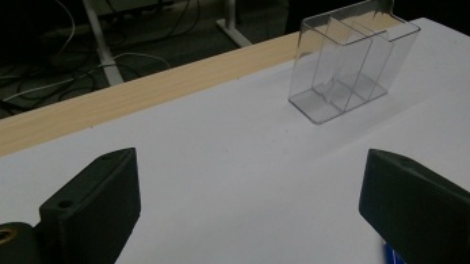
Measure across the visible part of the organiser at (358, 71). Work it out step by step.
Actual size ≈ 15.0 cm
Edges: (291, 81), (415, 24)
Size in the image = √((415 − 291)² + (81 − 24)²) = 136 px
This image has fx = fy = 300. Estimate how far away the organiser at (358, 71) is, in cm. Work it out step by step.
Distance from the camera = focal length × actual size / size in the image = 300 × 15.0 / 136 = 33.1 cm
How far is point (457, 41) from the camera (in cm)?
48.0
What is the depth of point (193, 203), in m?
0.28
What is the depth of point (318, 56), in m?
0.30
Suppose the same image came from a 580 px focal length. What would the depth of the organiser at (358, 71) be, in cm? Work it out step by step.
Distance from the camera = focal length × actual size / size in the image = 580 × 15.0 / 136 = 64.0 cm
